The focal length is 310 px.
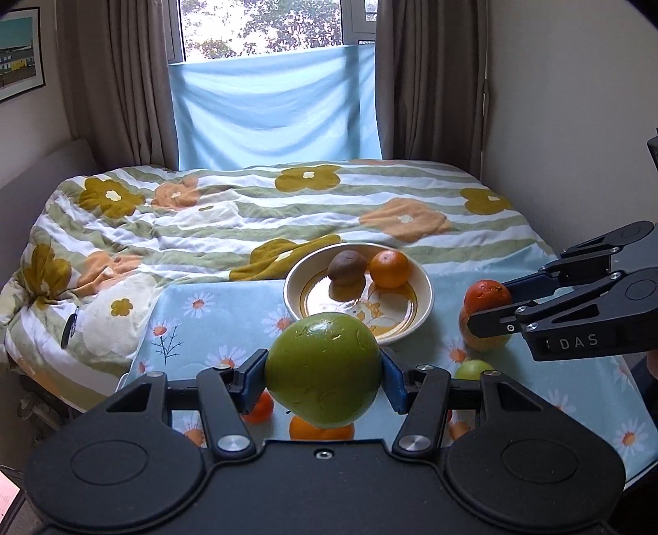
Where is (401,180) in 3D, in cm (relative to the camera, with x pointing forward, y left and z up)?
(113.4, -30.7, 41.4)

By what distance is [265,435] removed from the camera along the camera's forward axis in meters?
0.283

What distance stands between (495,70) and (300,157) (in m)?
1.116

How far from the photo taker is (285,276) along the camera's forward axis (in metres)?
0.734

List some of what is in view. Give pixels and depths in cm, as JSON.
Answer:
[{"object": "bowl", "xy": [423, 305], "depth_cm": 37.9}, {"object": "large green fruit", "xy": [323, 371], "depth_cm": 11.4}, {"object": "flowered duvet", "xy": [246, 214], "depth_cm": 100.1}]

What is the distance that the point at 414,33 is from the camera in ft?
3.278

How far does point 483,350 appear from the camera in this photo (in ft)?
1.083

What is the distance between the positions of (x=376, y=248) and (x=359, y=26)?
1.391m

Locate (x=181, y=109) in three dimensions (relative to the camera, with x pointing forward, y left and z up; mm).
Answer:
(1323, 769, 950)

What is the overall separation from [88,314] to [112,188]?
2.309 ft

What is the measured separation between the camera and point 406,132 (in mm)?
1373

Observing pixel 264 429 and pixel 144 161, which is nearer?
pixel 264 429

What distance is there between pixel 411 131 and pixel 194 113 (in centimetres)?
114.4

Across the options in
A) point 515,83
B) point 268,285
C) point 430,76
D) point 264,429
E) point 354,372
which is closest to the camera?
point 354,372

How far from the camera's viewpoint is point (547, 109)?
29.83 inches

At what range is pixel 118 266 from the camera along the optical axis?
83.4cm

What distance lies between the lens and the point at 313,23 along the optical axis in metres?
1.123

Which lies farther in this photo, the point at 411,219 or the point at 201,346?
the point at 411,219
